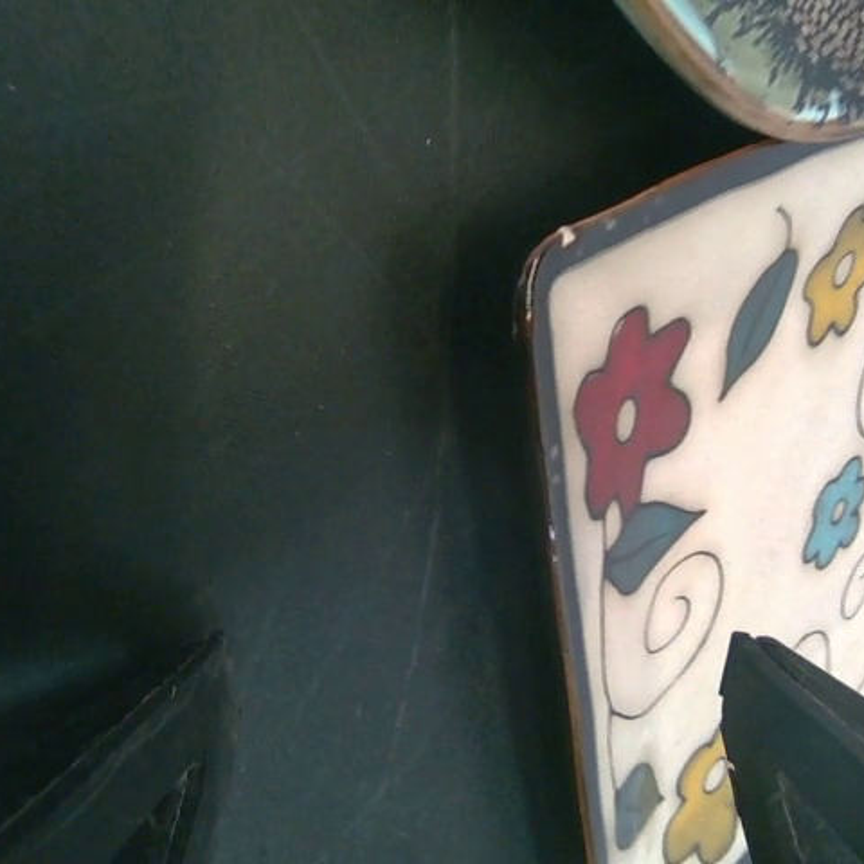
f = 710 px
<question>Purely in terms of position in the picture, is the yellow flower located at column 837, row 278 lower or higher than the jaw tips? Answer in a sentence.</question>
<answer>The yellow flower located at column 837, row 278 is higher in the picture.</answer>
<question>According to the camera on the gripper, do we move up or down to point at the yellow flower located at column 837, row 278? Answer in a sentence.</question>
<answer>Shift up.</answer>
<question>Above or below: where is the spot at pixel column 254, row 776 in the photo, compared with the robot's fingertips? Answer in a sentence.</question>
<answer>The spot at pixel column 254, row 776 appears below the robot's fingertips in the photo.</answer>
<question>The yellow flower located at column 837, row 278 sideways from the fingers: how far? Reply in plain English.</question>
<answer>8.3 cm right to line up with the yellow flower located at column 837, row 278.</answer>
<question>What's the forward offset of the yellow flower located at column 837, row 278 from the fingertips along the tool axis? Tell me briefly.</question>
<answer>Roughly 9.2 cm ahead of the tips.</answer>
